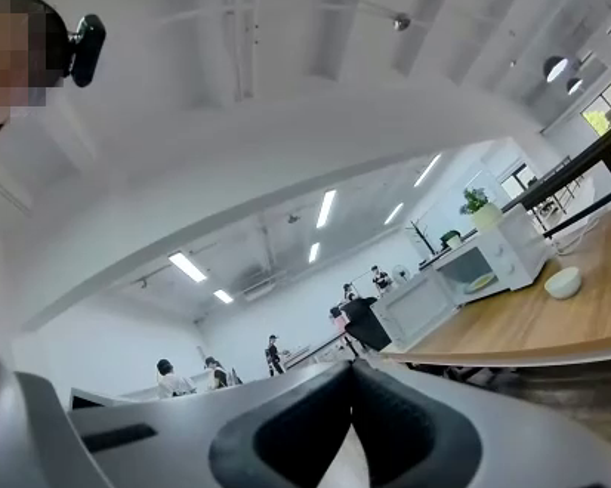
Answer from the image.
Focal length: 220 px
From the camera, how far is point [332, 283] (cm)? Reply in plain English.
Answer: About 539 centimeters from the camera.
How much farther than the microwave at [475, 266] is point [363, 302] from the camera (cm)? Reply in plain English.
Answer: By about 76 centimeters.
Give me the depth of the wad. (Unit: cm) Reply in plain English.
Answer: I can't tell, because I don't see any wad.
